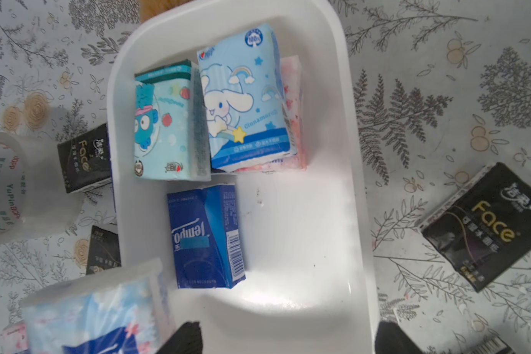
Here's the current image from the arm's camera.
> If depth is the z coordinate along the optical axis, pointing away from the lens, is the depth of the black packet @ <495, 219> higher than that of the tape roll?
No
> In 'the black packet @ <495, 219> is ___ the camera than the tape roll', which phrase, closer to or farther from, would make the sentence wrong?
Farther from
> If someone who confuses left with right were asked to point at the object on the right here, which would they point at, the pink packet @ <290, 66> or the tape roll?
The tape roll
> Coming at the pink packet @ <290, 66> from the side opposite the black packet @ <495, 219>: is that the left or right in the camera image?
Left
> If the image were cropped to keep only x >= width / 2, would the black packet @ <495, 219> be cut out?
No
